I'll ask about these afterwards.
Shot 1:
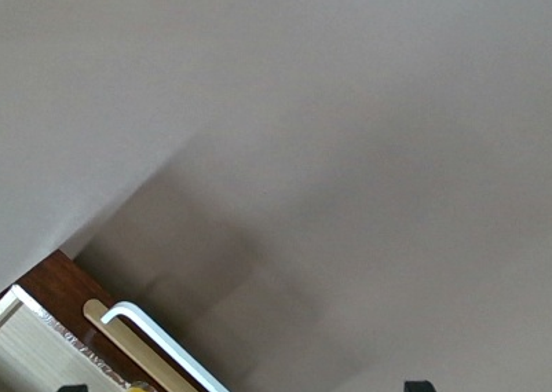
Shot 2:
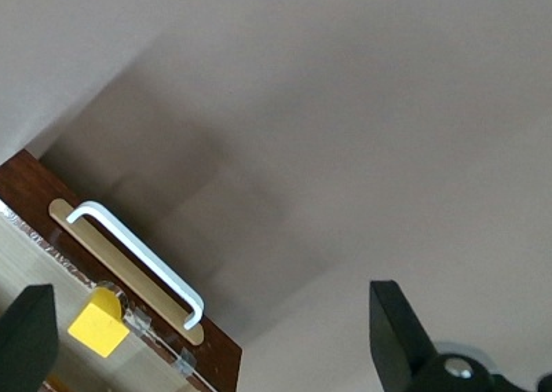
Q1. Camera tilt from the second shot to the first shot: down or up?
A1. Up.

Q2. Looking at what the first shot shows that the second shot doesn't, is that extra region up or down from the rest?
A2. Up.

